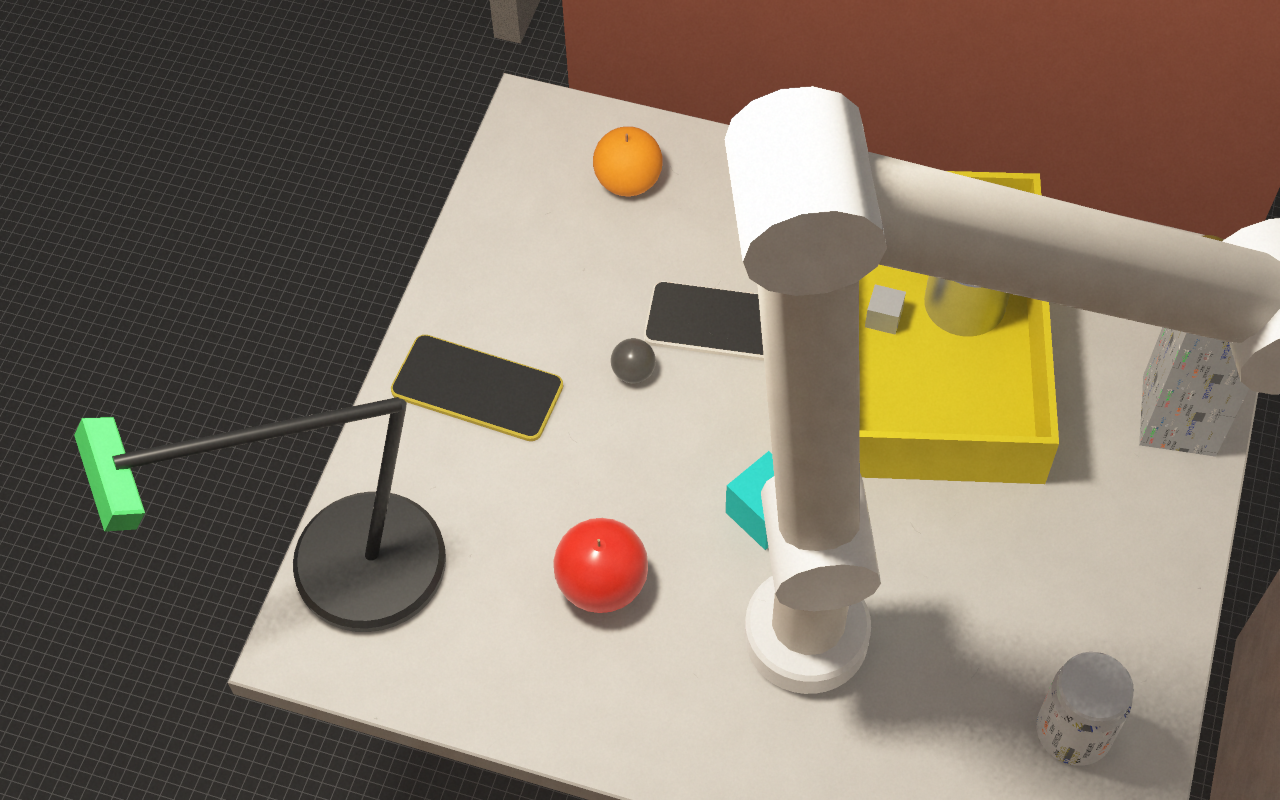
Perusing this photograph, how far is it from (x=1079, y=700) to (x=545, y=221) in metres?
0.723

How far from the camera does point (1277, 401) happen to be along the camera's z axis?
2758mm

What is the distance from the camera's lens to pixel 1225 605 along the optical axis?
2.593 meters

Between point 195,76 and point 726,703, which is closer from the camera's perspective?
point 726,703

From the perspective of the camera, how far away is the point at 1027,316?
71.73 inches

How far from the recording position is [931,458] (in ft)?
5.579

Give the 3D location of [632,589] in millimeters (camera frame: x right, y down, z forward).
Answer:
(-6, 164, 1630)

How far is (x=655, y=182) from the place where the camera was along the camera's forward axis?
1893 mm

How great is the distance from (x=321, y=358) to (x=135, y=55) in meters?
0.702

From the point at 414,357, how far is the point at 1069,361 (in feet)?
2.051

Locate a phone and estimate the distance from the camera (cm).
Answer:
(704, 320), 182.0 cm

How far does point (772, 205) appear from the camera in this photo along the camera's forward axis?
3.462 ft

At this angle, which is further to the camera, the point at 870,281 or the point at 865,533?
the point at 870,281

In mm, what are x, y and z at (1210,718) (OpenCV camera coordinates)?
(759, 424, 2509)

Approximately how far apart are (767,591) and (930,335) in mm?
331

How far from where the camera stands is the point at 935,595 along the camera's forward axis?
1.675 metres

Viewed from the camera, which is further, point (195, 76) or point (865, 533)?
point (195, 76)

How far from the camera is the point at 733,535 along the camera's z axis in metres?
1.710

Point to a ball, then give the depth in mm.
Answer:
(633, 360), 1761 mm
